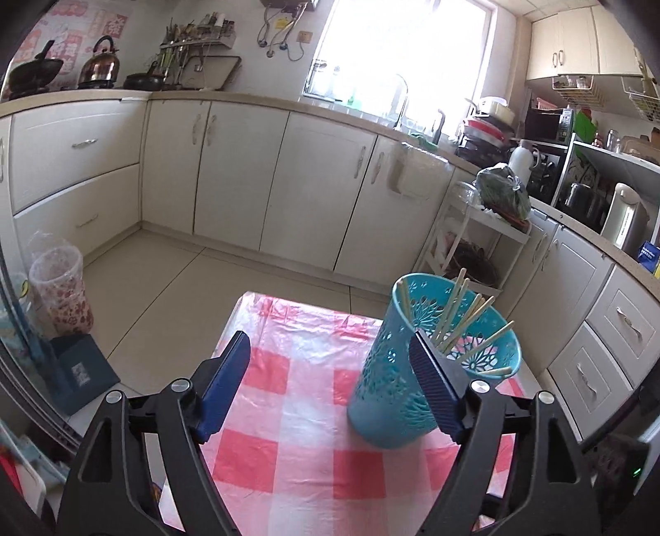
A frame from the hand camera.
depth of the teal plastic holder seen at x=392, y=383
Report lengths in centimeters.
18.1 cm
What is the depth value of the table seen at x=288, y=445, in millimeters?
200 mm
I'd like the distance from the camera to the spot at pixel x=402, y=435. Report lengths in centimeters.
19.6 cm
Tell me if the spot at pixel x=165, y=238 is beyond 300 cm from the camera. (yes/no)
no
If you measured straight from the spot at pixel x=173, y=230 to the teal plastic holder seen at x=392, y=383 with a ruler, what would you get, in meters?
1.333 m
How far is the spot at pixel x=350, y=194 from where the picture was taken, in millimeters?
1040 mm
